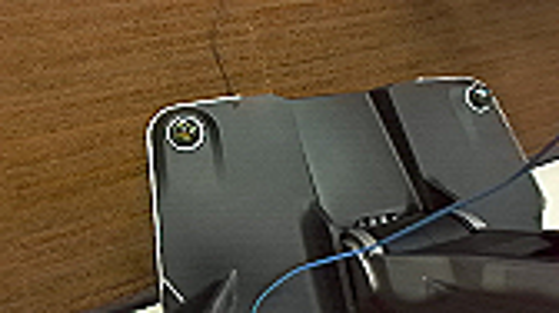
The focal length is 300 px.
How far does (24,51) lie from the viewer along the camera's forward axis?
0.68m

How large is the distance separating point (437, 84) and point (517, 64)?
57.3 centimetres

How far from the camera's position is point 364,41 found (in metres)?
0.86

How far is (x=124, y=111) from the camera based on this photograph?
66.8 centimetres

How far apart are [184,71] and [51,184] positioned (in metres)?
0.39

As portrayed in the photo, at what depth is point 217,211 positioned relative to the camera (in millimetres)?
418

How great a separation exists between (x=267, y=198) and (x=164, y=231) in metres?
0.14

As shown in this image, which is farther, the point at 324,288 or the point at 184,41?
the point at 184,41

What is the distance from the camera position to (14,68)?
25.65 inches

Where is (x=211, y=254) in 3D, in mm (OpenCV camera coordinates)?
(-90, 129, 398)

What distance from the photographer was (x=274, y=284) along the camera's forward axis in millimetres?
384

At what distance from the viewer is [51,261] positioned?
62.9 centimetres

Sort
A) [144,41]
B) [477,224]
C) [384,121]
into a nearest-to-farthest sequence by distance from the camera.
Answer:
[477,224] < [384,121] < [144,41]

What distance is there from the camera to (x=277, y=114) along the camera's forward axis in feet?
1.60

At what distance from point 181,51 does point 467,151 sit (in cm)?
70.2

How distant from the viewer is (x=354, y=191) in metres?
0.49

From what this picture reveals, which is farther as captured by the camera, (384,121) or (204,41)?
(204,41)

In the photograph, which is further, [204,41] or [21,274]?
[204,41]

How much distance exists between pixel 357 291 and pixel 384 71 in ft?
1.85

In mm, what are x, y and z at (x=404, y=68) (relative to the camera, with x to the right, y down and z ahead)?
(340, -241, 820)

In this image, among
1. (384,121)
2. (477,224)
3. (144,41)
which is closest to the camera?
(477,224)

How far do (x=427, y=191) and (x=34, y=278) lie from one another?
77.9 centimetres

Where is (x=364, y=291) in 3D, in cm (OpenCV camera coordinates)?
(9.6, 15.3, 34.2)
